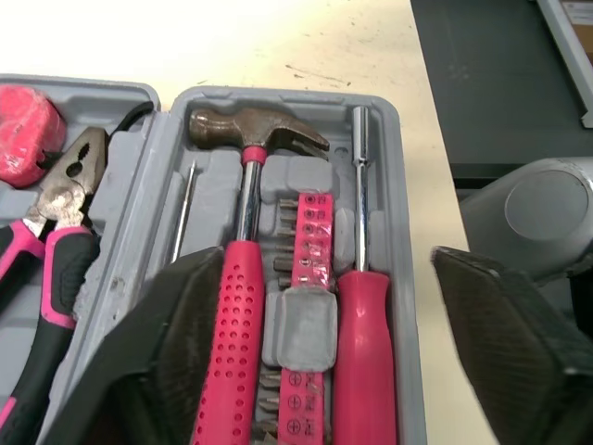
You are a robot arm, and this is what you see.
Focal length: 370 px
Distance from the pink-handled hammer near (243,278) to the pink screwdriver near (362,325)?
Looks like 51 millimeters.
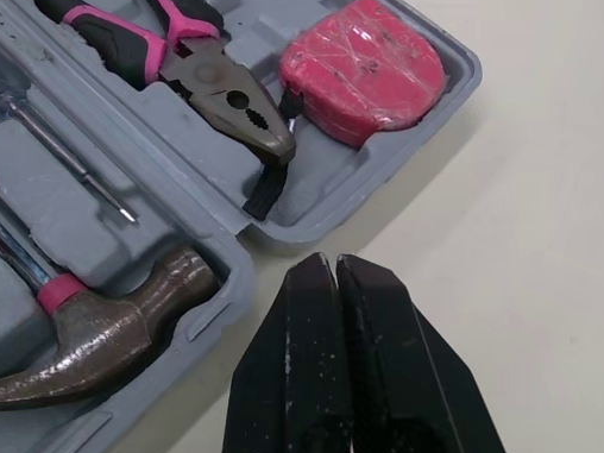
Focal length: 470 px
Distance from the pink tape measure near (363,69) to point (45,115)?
Looks like 115 millimeters.
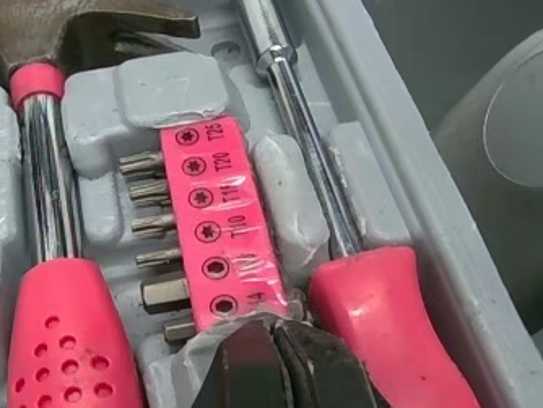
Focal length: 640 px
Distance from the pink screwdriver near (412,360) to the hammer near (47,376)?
Looks like 55 millimeters.
